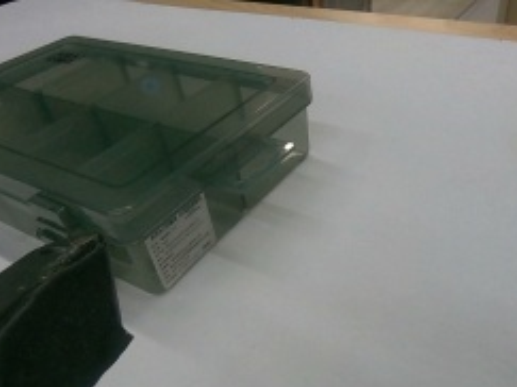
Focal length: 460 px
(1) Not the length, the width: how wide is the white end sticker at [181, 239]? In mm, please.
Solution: around 32mm
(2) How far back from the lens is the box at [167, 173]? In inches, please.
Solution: around 7.2in
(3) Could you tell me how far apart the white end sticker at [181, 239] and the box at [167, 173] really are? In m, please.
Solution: around 0.029m
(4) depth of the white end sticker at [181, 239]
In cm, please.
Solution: around 19.5cm
